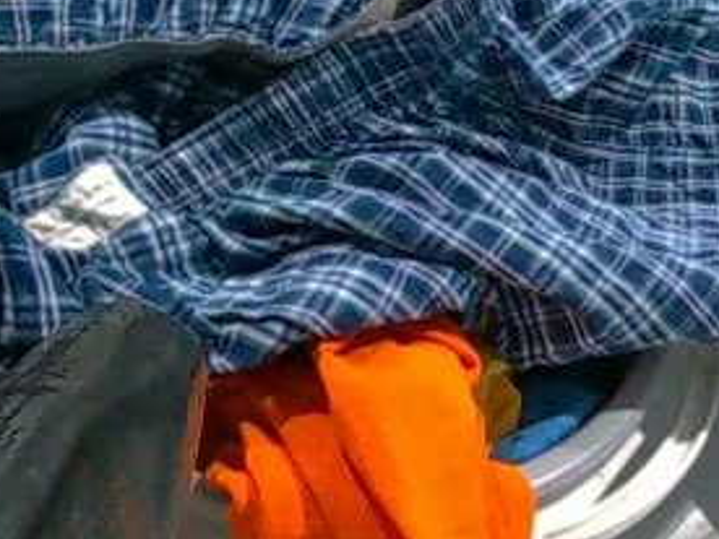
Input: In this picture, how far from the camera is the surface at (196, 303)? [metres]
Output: 0.371 metres
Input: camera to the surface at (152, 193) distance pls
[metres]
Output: 0.395 metres
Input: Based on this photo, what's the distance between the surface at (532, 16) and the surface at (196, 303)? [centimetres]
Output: 23.4 centimetres
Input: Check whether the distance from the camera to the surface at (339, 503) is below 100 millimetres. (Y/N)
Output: N
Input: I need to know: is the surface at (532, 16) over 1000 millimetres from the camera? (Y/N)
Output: N
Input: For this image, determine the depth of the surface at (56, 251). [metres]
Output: 0.354 metres
